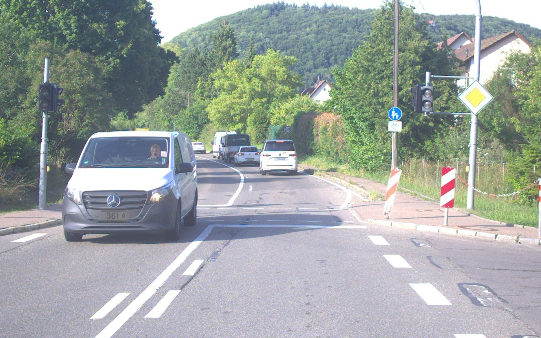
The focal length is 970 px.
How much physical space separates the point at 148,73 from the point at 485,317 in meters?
56.2

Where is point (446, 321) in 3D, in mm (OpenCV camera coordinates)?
(1590, 1388, 8633)

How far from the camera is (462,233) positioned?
17411 millimetres

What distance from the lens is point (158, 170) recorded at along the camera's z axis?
16572mm

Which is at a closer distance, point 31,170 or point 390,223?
point 390,223

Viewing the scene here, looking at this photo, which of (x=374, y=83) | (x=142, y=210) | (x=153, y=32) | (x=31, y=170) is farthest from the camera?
(x=153, y=32)

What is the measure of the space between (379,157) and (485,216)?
28.5 m

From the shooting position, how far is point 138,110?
76.8 m

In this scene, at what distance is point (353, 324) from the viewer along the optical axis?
27.7ft

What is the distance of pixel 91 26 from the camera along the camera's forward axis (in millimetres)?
63410

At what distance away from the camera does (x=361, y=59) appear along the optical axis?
48.5 meters

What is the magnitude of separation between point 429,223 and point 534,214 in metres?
4.54

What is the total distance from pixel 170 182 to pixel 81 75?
23.9 meters

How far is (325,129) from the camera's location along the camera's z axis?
6867 cm

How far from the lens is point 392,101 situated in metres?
44.6

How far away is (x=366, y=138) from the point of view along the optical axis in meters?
49.9

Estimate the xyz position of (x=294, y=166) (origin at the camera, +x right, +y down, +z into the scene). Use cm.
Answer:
(133, 3, 5029)

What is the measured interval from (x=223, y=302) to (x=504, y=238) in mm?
8449

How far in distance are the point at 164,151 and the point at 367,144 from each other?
33.0 m

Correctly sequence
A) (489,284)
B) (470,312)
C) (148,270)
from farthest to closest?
1. (148,270)
2. (489,284)
3. (470,312)

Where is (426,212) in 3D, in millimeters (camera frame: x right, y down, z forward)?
(3583, 1067, 21985)

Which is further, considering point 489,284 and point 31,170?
point 31,170

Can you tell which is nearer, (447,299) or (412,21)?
(447,299)
